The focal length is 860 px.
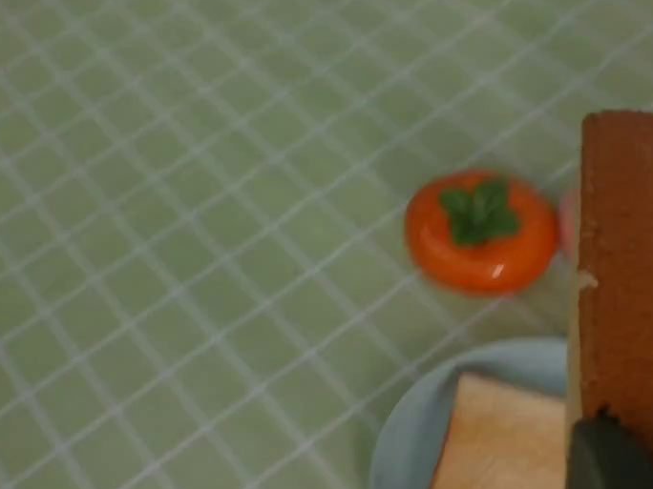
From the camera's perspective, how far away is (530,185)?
1.900ft

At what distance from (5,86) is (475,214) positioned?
0.439 m

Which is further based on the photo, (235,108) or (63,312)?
(235,108)

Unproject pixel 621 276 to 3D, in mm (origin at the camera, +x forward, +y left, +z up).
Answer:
(143, -48, -5)

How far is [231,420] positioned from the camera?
0.527 meters

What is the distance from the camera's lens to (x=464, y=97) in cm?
63.3

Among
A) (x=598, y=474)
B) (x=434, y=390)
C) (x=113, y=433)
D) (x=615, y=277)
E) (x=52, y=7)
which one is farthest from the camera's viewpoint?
(x=52, y=7)

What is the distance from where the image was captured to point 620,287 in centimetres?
14.1

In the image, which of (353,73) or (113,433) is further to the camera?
(353,73)

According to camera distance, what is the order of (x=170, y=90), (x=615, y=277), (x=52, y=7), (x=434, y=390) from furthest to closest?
(x=52, y=7) > (x=170, y=90) > (x=434, y=390) > (x=615, y=277)

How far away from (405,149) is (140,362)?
0.235 m

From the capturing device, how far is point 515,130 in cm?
60.7

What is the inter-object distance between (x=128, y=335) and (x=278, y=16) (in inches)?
11.85

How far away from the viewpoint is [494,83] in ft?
2.081

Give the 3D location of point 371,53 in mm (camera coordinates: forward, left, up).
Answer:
(675, -35, 147)

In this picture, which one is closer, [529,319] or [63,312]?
[529,319]

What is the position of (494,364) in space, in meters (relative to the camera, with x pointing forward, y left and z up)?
(0.499, -0.097, -0.070)

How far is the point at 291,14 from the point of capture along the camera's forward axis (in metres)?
0.717

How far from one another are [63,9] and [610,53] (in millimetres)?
465

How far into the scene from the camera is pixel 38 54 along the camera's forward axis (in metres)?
0.748

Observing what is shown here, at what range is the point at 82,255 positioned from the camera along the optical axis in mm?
619

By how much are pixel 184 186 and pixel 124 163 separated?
0.058 m

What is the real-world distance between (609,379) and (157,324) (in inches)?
18.64
